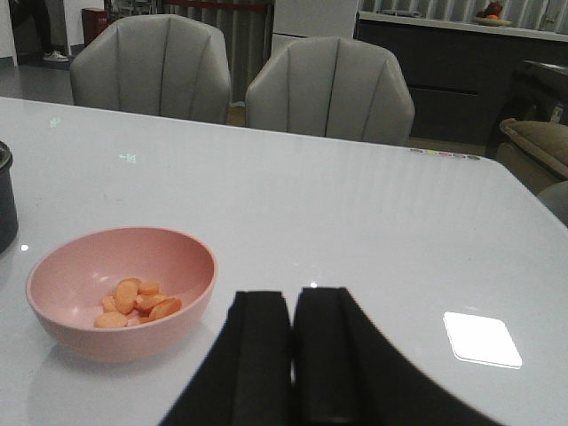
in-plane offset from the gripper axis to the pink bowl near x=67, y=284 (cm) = 17.2 to the left; 11.1 down
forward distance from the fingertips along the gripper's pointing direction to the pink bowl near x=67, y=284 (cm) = 20.2
